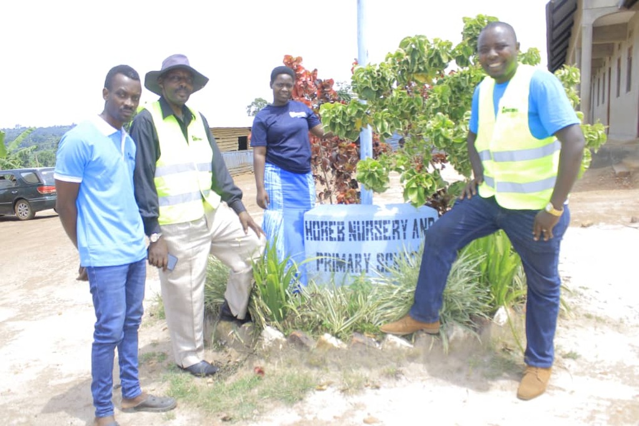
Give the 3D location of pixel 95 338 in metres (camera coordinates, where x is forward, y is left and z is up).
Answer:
(3.05, 1.22, -0.69)

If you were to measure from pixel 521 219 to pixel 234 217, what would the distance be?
1870mm

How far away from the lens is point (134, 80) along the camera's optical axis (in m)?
3.03

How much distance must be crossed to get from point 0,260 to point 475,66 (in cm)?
902

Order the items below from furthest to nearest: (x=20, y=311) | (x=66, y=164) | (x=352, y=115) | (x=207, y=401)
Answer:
(x=20, y=311) > (x=352, y=115) > (x=207, y=401) > (x=66, y=164)

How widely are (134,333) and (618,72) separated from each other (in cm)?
1949

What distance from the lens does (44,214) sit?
1892cm

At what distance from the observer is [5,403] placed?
367 cm

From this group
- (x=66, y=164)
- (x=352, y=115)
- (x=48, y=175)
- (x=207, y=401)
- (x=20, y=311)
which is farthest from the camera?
(x=48, y=175)

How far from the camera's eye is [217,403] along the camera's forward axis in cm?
331

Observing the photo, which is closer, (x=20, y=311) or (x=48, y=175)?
(x=20, y=311)

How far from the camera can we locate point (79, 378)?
4004 millimetres

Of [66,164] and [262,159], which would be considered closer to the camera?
[66,164]

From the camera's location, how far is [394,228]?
4.24 metres

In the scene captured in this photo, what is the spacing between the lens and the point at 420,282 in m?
3.49

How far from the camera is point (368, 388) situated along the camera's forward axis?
3.42m

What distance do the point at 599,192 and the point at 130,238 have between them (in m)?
9.86

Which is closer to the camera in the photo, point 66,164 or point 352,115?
point 66,164

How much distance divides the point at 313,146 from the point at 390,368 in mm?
2809

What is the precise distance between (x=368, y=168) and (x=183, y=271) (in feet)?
5.12

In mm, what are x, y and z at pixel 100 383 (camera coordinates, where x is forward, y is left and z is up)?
(3055, 1195, -931)

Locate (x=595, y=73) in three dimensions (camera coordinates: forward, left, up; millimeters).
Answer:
(26953, -13273, 6689)

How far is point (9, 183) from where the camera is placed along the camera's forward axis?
17.1 meters
